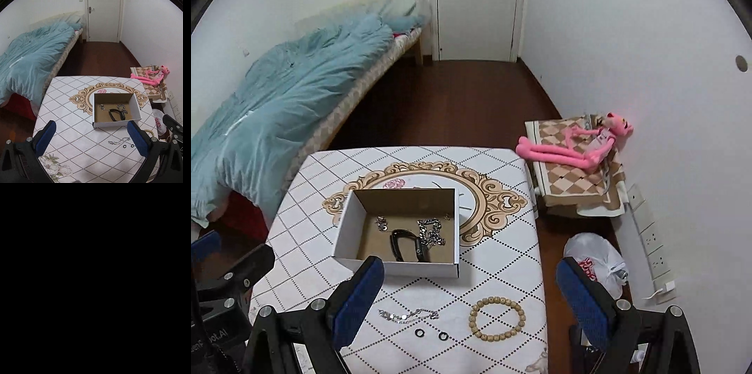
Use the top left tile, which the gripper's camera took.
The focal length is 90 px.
[request] Guess how far the spot at pixel 47,48 is from the lens. I need it in cm.
[reply] 54.2
[request] Which one is more distant from the lens: the teal duvet at 24,62 or the open cardboard box at 136,105?
[reply] teal duvet
[request] farther from camera: the spot at pixel 120,166 or the black wristband at 116,115?
[reply] black wristband at 116,115
[request] Estimate depth: the patterned table at 67,112. I need it in cm.
[reply] 36.8
[request] distance from the teal duvet at 24,62 to the open cardboard box at 136,105? I need it in cm.
[reply] 61.8
[request] From the viewpoint of this shot, is the spot at pixel 17,100 under 20 cm away? Yes or no?
[reply] no
